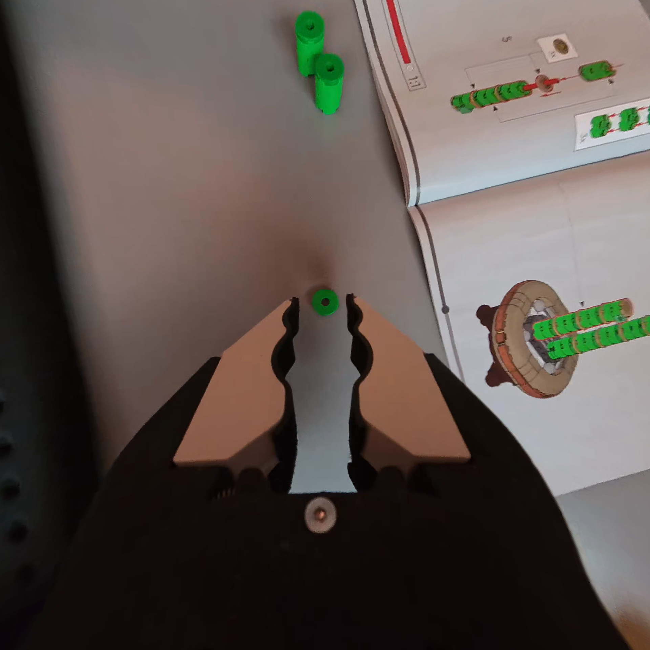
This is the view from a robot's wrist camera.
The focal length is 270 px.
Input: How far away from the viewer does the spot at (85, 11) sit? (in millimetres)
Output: Roughly 165 millimetres.
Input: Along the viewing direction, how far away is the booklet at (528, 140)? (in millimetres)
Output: Roughly 162 millimetres.
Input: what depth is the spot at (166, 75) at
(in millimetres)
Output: Roughly 167 millimetres.
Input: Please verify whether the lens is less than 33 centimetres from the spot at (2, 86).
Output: Yes.
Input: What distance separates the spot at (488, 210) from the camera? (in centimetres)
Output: Roughly 16.9 centimetres.
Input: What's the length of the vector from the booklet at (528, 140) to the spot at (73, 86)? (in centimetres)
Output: Roughly 27.4 centimetres.
